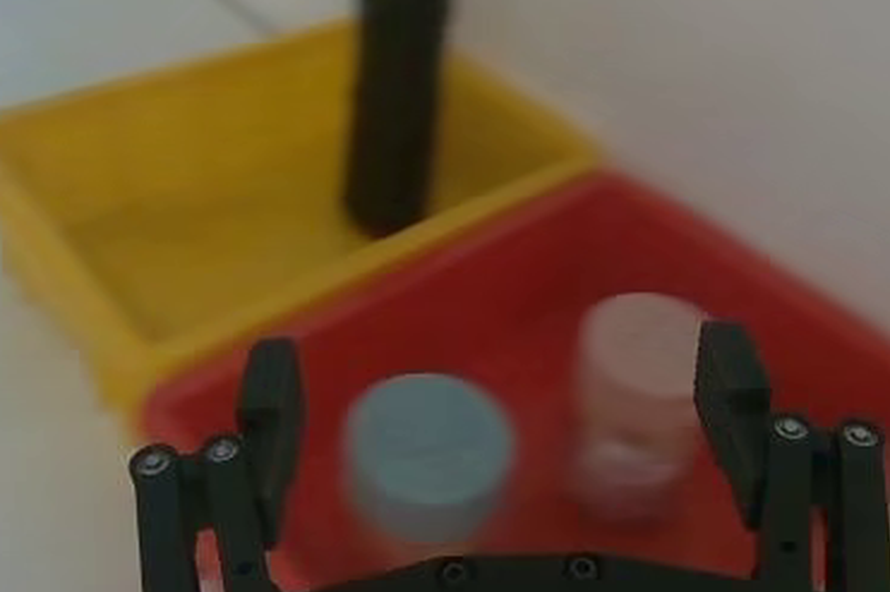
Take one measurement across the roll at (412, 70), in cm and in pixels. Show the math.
True span ≈ 3.9 cm
Edge pixels: (357, 67), (443, 73)
Apparent span = √((443 − 357)² + (73 − 67)²) = 86 px
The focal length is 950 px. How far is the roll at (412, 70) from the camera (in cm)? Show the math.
Distance from the camera = focal length × true span / apparent span = 950 × 3.9 / 86 = 43.1 cm
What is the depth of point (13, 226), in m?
0.37
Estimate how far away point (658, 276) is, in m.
0.42
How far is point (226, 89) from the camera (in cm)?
49.9
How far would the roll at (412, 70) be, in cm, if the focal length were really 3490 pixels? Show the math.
Distance from the camera = focal length × true span / apparent span = 3490 × 3.9 / 86 = 158.3 cm
